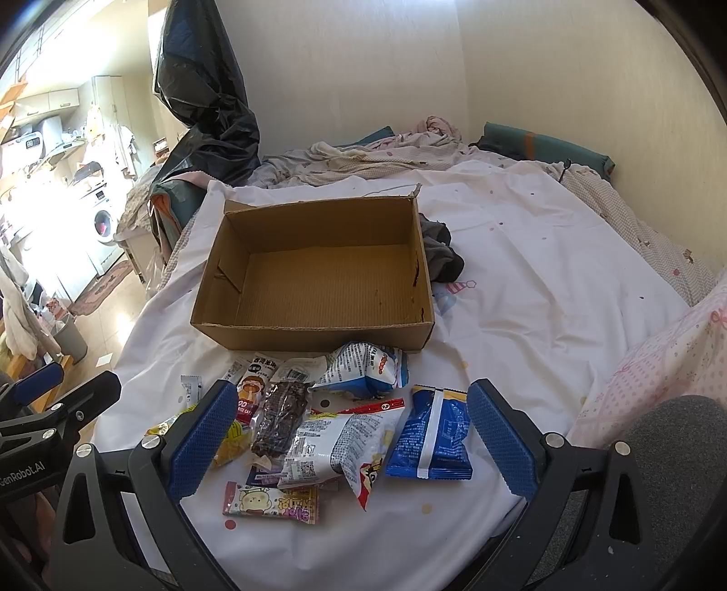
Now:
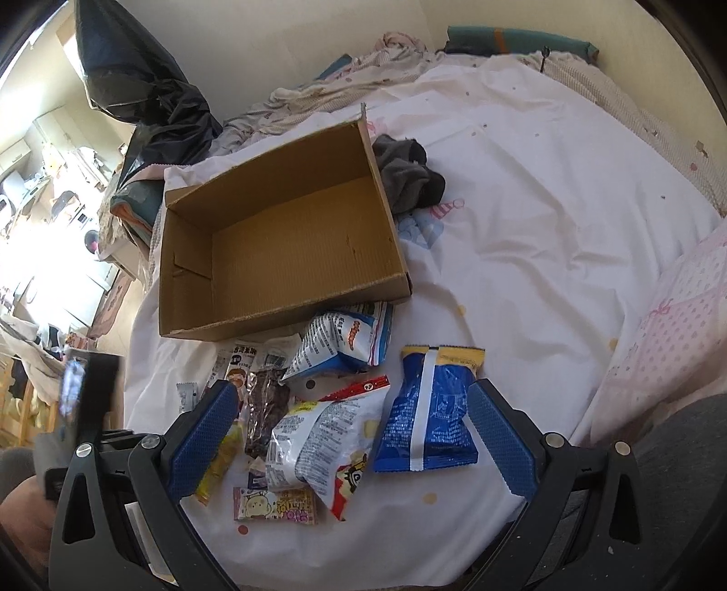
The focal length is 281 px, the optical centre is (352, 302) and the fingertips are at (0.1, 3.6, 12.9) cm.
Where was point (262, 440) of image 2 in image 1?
[273, 440]
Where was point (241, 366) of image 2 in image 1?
[260, 374]
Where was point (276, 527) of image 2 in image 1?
[270, 524]
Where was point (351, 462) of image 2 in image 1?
[372, 462]
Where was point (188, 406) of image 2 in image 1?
[193, 397]
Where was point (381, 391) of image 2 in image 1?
[398, 411]
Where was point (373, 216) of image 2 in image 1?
[402, 278]
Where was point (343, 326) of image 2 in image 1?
[376, 354]
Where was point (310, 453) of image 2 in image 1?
[345, 445]
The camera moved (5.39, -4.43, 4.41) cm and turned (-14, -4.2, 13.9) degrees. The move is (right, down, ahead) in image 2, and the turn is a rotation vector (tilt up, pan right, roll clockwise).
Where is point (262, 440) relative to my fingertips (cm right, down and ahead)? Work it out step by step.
In image 1: (273, 440)
Lens distortion: significant, but it mostly cancels in the depth
Without the rotation = (273, 440) rotated by (14, 4.2, -13.9) degrees = (324, 373)
Parallax in y = 373 - 440 = -67 px
Pixels from centre = 373 - 302 = 71 px
Depth = (focal length × move down - pixels from centre × move ahead) / parallax = (281 × (-4.43) - 71 × 4.41) / (-67) = (-1244.83 - 313.11) / (-67) = -1557.94 / (-67) = 23.3 cm
Right of the camera ≈ -8.5 cm
Down from the camera ≈ 13.0 cm
From the fingertips = (right, down, depth) - fingertips = (-8.5, 13.0, 23.3) - (0.1, 3.6, 12.9) = (-8.6, 9.4, 10.4) cm
Between the fingers? no
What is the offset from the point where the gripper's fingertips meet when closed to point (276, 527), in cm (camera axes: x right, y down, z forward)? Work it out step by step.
In image 1: (270, 524)
Lens distortion: too large to triangulate
Estimated depth ≈ 18.4 cm
Right of the camera ≈ -6.8 cm
Down from the camera ≈ 20.1 cm
From the fingertips = (right, down, depth) - fingertips = (-6.8, 20.1, 18.4) - (0.1, 3.6, 12.9) = (-6.9, 16.5, 5.5) cm
Between the fingers? no
